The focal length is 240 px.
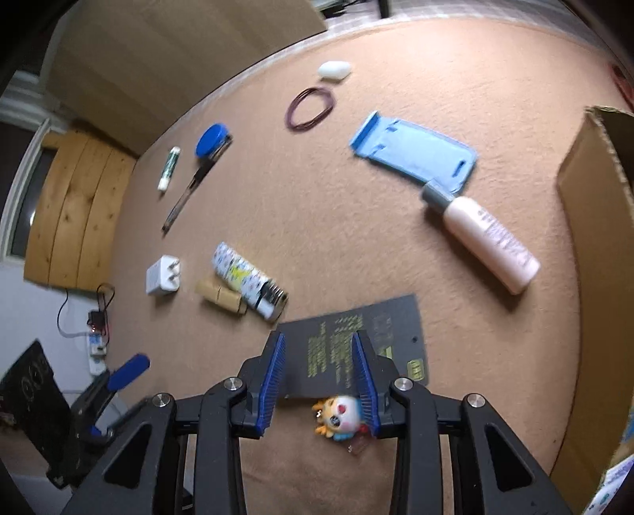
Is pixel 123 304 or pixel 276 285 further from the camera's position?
pixel 123 304

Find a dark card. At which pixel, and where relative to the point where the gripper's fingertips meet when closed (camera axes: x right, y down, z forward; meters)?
(381, 332), offset (0.033, -0.006, -0.004)

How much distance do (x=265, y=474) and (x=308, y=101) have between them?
0.329 meters

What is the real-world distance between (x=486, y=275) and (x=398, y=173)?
79 mm

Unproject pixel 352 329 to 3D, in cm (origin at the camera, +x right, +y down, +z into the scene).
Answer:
(1.9, 3.1, 13.4)

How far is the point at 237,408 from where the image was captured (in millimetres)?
66

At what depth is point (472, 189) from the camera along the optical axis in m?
0.112

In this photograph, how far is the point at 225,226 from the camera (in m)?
0.206

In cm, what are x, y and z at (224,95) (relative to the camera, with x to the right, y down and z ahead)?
(-14.1, -26.9, 27.4)

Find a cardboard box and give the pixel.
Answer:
(595, 237)

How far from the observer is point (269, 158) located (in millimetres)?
193

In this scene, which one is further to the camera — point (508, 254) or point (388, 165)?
point (388, 165)

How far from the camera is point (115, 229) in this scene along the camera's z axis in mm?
454

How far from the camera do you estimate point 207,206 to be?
22.8 centimetres

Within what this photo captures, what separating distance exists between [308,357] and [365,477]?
0.301 feet

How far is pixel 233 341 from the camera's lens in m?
0.182

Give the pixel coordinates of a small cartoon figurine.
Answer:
(339, 417)

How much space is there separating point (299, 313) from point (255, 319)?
0.128 feet

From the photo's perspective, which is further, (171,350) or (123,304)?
(123,304)

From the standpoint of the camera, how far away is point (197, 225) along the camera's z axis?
0.760 ft
